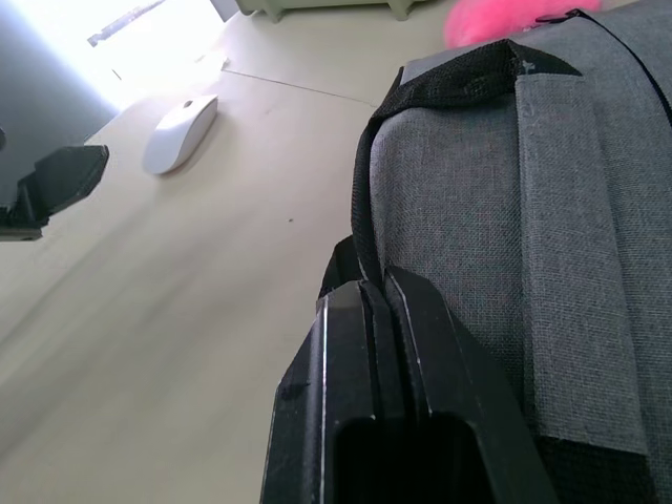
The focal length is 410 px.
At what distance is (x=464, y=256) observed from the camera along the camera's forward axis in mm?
104

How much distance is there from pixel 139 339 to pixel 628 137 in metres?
0.28

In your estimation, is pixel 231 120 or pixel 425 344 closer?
pixel 425 344

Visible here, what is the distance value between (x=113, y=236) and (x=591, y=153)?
14.95 inches

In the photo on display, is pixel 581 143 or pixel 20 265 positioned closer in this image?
pixel 581 143

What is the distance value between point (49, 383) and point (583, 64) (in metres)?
0.36

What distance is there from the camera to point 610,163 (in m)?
0.11

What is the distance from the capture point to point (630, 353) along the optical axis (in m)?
0.08

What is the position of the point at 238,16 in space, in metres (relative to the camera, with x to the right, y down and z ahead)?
(-0.145, -0.354, 0.621)

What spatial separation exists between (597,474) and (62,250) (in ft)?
1.50

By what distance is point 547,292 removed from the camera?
85 millimetres

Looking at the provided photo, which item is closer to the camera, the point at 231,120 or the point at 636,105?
the point at 636,105

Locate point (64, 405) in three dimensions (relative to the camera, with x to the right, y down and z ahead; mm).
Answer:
(-178, 102, 272)

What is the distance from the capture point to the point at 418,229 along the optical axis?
11.0 cm

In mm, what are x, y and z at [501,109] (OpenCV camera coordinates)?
(50, -43, 124)

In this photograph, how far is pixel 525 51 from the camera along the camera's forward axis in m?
0.12

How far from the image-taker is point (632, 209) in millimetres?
103

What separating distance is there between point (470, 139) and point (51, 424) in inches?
11.92

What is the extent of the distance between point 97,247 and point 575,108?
1.278ft

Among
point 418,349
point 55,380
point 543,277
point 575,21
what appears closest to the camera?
point 418,349

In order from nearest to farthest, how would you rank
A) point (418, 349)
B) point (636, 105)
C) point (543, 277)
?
1. point (418, 349)
2. point (543, 277)
3. point (636, 105)

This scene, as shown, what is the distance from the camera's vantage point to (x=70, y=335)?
0.32 meters

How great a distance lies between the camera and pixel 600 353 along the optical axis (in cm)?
7.6
